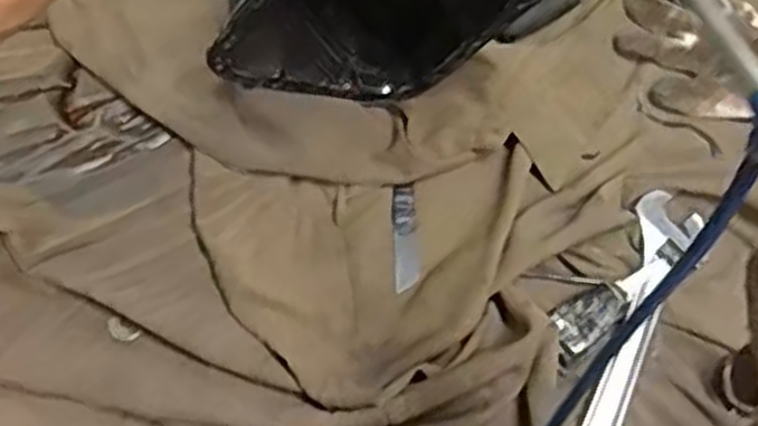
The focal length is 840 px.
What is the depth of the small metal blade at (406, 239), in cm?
71.6
